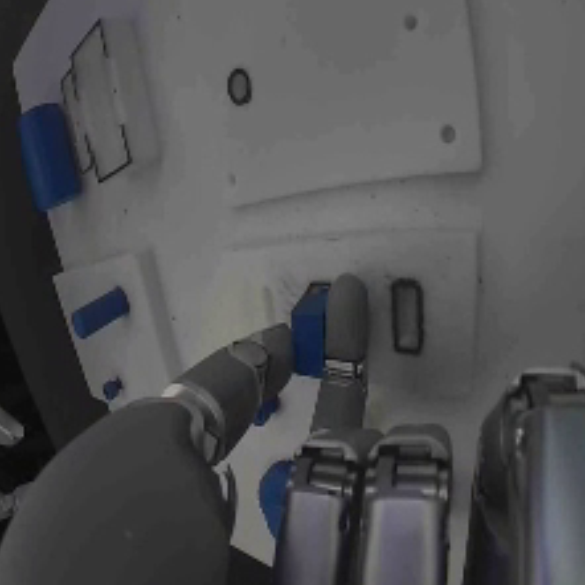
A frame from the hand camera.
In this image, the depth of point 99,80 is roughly 181 millimetres.
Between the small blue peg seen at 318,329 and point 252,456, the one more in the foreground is the small blue peg seen at 318,329.
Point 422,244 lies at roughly 125 millimetres from the camera.
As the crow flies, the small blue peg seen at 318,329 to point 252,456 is 126 millimetres.
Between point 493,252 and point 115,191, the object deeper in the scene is point 115,191.
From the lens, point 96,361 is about 292 millimetres away.
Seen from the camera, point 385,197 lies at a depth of 137 millimetres.
